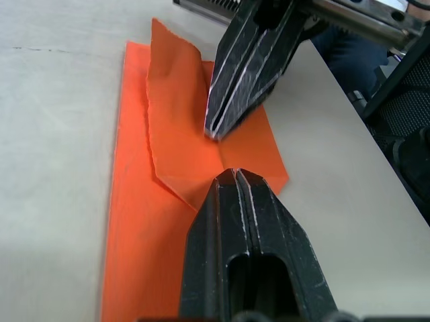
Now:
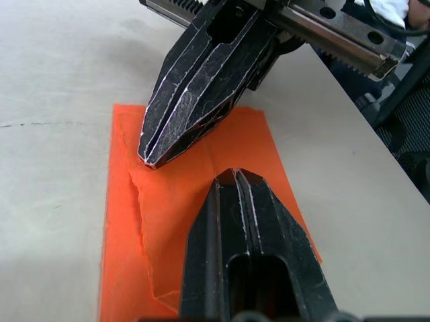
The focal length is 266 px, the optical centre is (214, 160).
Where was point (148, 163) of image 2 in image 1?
moved
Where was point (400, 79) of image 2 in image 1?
[387, 79]
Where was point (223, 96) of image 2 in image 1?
moved
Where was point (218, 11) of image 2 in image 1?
moved
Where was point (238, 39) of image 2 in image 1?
moved
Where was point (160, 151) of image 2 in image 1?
moved
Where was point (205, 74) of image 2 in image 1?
moved
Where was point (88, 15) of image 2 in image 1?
out of view
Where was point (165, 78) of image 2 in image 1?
moved
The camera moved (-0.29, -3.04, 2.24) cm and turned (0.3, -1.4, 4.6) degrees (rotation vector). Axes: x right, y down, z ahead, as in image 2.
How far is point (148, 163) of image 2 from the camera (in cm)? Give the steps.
Same point in image 1: it moved, so can't triangulate
Depth ≈ 9.4 cm
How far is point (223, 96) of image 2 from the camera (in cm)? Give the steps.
Same point in image 1: it moved, so can't triangulate
Depth ≈ 9.4 cm
